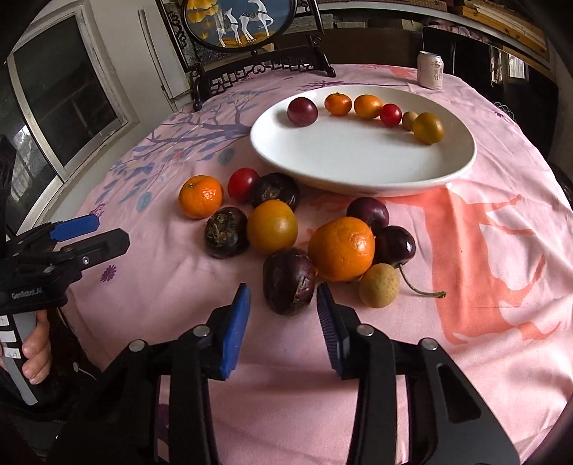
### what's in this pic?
Black grippers with blue tips reach over a table with a patterned cloth, where assorted small fruits lie loose and in a wide dish.

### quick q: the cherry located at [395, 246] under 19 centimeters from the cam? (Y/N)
Y

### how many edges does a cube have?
12 edges

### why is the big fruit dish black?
It isn't black, the dish is white.

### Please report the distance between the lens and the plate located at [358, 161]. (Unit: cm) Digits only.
20.0

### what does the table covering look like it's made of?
It looks like fabric.

